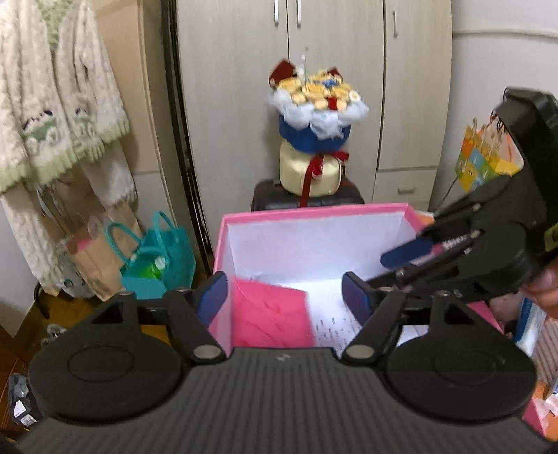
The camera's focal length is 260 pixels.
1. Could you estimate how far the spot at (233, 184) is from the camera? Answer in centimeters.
In this image, the depth of the spot at (233, 184) is roughly 94.6 cm.
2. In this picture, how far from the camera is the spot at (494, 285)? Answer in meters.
From where the picture was taken, the spot at (494, 285) is about 0.097 m away.
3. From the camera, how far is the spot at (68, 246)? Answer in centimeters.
The spot at (68, 246) sits 74.5 cm from the camera.
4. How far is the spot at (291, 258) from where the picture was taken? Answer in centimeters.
The distance from the camera to the spot at (291, 258) is 29.5 cm.
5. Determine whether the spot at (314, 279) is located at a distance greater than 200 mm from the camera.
Yes.
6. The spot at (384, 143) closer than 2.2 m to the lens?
Yes.
